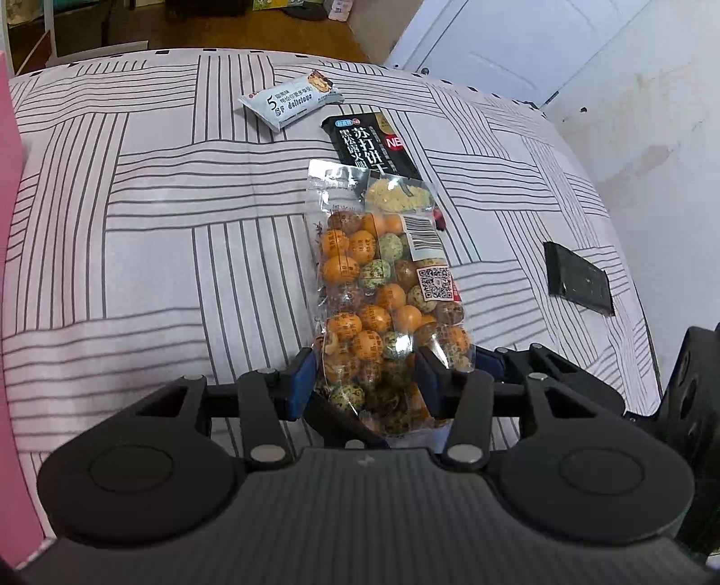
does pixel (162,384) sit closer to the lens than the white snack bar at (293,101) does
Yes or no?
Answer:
Yes.
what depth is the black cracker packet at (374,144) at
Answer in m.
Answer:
0.249 metres.
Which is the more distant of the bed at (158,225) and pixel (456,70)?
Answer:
Pixel (456,70).
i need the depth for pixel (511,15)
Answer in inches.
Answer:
35.7 inches.
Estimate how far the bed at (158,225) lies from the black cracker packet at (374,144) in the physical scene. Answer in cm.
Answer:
16.9 centimetres.
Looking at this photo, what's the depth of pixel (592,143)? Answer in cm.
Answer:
133.2 centimetres.
